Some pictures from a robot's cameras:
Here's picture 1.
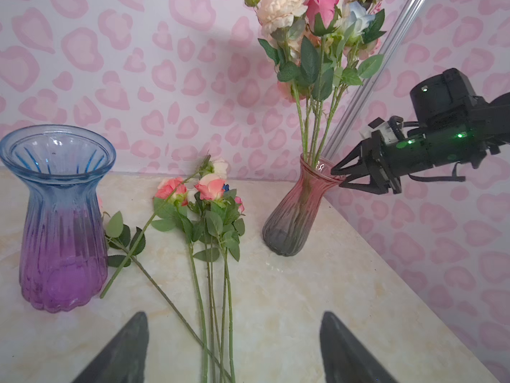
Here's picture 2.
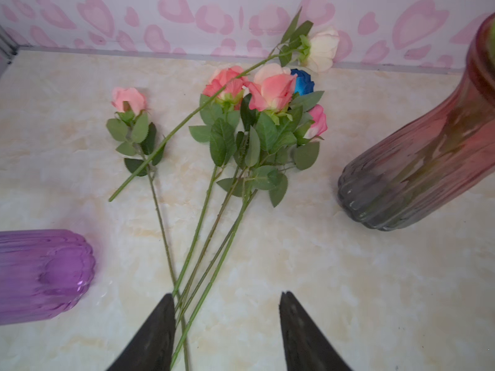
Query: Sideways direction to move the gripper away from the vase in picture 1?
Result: Right
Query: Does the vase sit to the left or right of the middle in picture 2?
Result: Left
